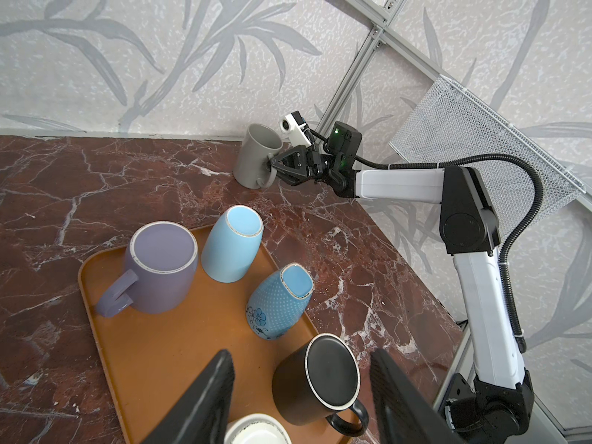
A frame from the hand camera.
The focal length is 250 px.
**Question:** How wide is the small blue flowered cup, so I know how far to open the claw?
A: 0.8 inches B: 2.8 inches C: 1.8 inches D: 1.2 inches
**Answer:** B: 2.8 inches

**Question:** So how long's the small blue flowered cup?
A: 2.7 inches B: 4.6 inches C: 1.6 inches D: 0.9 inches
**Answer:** B: 4.6 inches

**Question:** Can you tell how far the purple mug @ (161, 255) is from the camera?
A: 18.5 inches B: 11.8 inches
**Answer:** B: 11.8 inches

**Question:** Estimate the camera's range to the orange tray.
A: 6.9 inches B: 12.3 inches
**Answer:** B: 12.3 inches

